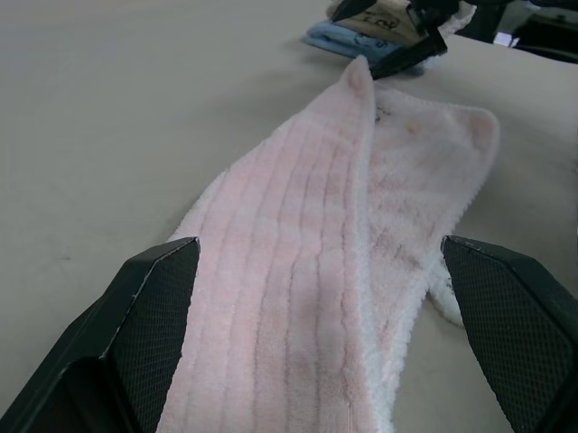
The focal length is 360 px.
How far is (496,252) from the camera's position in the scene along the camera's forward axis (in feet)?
0.26

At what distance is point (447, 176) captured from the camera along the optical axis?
258 mm

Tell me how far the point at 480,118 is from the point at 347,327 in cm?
29.2

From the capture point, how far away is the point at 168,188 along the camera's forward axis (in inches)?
8.88

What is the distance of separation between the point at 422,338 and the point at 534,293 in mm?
105

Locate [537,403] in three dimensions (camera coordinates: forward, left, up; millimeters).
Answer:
(62, -44, -33)

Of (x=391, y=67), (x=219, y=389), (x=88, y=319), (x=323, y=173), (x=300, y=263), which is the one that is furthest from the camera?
(x=391, y=67)

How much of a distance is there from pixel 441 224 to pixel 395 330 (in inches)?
3.49

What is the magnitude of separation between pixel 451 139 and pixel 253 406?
0.904 feet

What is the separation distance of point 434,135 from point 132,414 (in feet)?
1.03

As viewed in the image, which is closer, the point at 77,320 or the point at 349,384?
the point at 77,320

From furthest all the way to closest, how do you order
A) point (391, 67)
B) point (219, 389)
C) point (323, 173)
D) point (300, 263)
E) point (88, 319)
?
point (391, 67) → point (323, 173) → point (300, 263) → point (219, 389) → point (88, 319)

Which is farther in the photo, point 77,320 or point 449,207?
point 449,207

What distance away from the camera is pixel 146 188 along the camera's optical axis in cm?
22.4

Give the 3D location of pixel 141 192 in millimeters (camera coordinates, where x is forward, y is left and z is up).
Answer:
(221, 92, 16)

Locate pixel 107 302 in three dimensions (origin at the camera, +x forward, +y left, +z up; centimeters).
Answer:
(6.5, 3.3, -1.5)

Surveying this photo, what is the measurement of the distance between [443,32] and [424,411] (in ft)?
1.27

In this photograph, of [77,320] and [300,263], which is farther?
[300,263]

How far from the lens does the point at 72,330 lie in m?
0.06

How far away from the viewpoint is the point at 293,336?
0.486 feet

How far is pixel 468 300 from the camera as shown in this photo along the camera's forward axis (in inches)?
3.41

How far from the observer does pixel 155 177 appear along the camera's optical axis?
233 mm

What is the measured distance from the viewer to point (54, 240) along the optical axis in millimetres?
185
